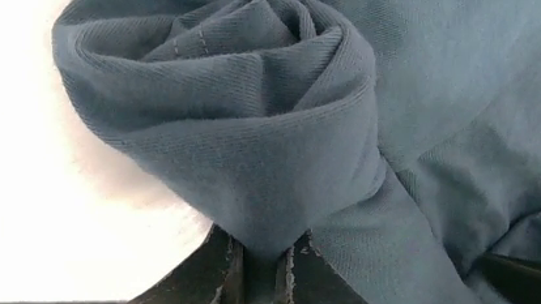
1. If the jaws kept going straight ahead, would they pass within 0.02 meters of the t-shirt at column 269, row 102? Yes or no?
No
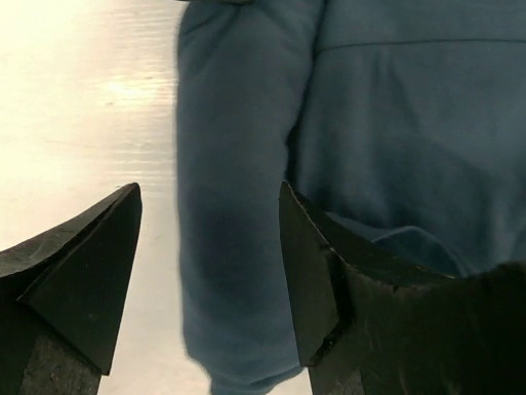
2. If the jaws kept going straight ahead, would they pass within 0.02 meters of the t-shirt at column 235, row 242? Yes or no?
No
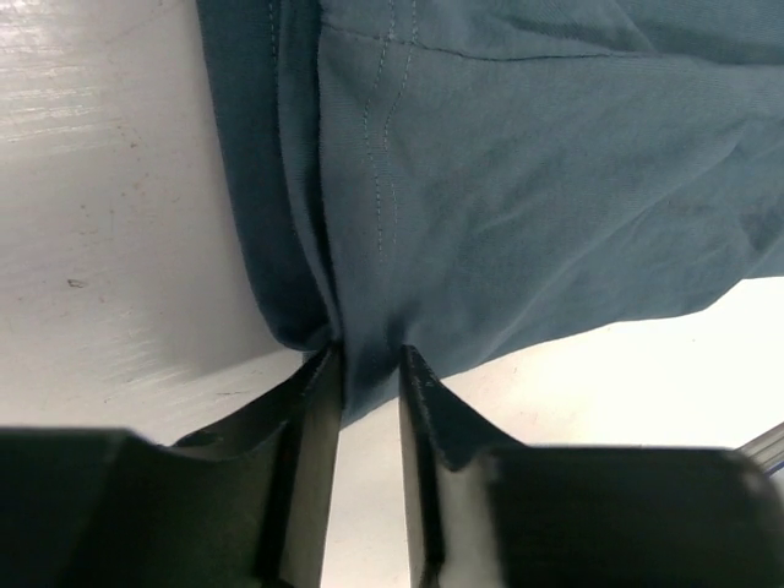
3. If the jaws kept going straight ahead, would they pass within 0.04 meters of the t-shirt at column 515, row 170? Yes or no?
No
